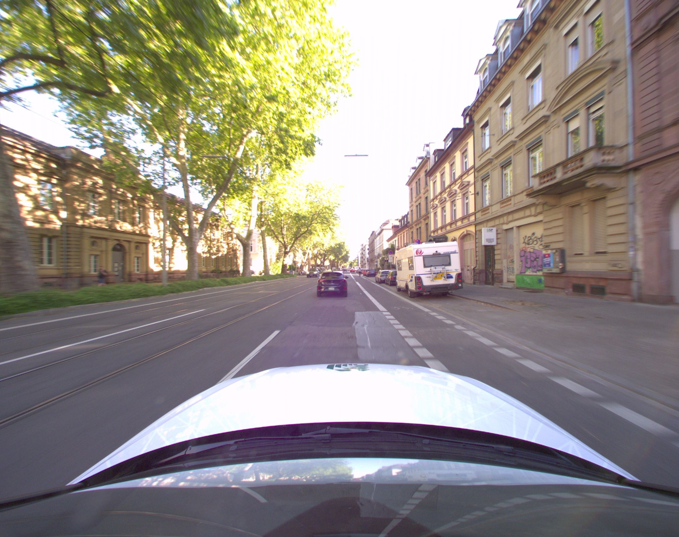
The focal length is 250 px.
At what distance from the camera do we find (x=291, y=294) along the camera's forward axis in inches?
586

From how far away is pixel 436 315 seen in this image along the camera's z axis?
28.3ft

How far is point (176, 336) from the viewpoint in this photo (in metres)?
5.90

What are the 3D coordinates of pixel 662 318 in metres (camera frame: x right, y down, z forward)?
(7.85, 1.26, 6.27)

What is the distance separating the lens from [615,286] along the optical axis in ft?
29.5

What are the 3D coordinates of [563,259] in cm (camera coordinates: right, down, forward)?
(951, -33, 1102)

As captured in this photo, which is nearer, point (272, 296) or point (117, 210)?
point (272, 296)

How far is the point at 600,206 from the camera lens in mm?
9800

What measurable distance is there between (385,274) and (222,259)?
1213 inches

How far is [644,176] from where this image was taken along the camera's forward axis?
814 centimetres

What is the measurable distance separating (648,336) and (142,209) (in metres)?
36.8

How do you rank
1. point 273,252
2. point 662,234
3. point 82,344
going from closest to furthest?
point 82,344, point 662,234, point 273,252

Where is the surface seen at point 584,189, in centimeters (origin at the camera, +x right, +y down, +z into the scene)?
(959, -307, 1017)

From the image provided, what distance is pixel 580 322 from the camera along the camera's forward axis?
646 cm

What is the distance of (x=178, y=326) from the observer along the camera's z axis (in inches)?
271

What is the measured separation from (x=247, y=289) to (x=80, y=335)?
13.4 meters

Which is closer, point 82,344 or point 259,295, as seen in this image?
point 82,344

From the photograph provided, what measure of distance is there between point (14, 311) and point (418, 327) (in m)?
13.8

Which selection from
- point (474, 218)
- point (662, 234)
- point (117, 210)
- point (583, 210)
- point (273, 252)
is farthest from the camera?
point (273, 252)

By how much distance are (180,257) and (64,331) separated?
3240 cm

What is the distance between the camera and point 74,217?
20800 millimetres

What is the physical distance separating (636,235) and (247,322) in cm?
1279

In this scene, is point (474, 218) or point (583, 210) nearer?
point (583, 210)
